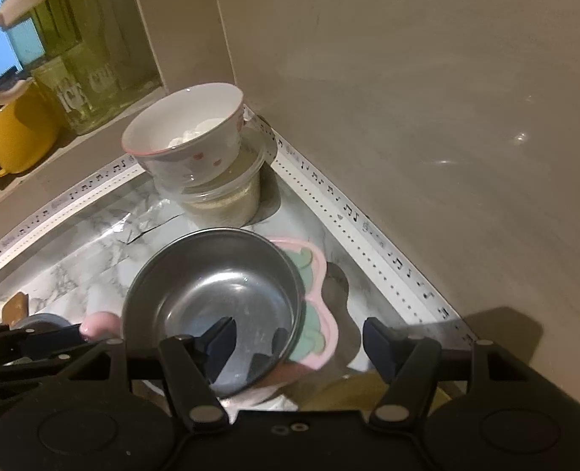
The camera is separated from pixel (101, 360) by 75 mm.
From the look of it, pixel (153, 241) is 332 mm from the camera.
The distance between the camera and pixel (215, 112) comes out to 282 mm.
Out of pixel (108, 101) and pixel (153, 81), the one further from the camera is pixel (153, 81).
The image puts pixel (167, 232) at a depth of 338 mm.
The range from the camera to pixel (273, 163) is 299 mm.
